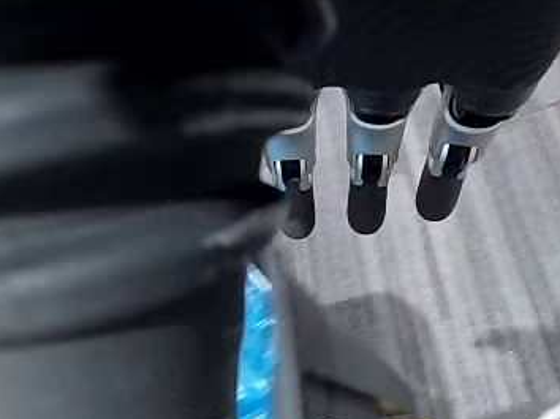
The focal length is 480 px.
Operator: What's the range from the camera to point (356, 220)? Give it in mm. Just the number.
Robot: 176
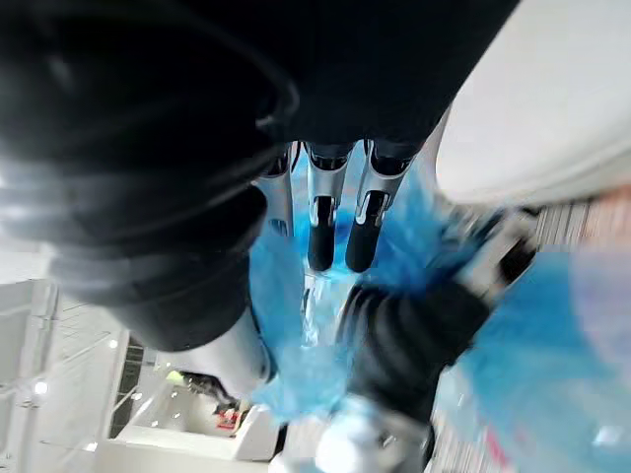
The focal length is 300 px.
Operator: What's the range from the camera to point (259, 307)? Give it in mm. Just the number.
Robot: 125
